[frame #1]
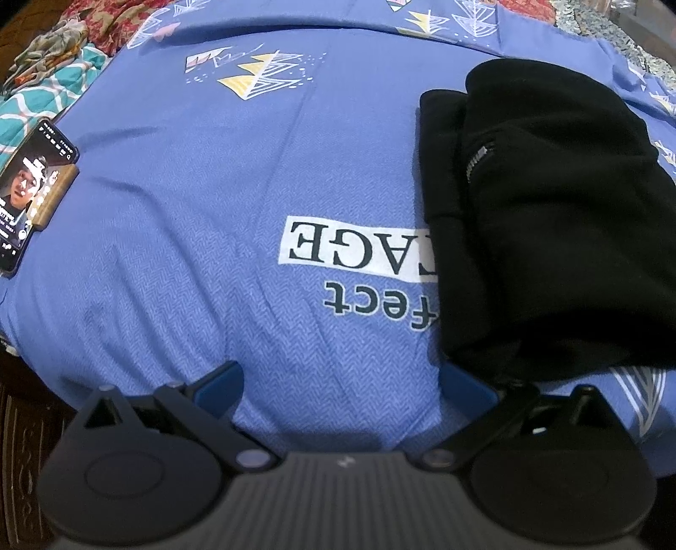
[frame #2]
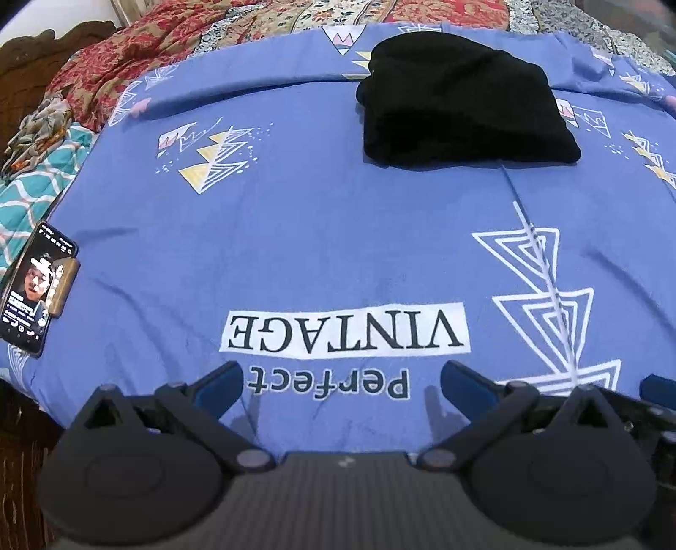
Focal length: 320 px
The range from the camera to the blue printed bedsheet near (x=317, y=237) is 24.9cm.
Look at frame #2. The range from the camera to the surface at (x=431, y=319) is 19.7cm.
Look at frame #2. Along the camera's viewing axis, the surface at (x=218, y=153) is 33.6cm out.
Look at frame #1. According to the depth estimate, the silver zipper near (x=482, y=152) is 13.0cm from the camera.
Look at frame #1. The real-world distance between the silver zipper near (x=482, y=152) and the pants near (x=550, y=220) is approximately 4.8cm.
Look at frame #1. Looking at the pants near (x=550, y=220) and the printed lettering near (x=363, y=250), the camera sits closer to the pants.
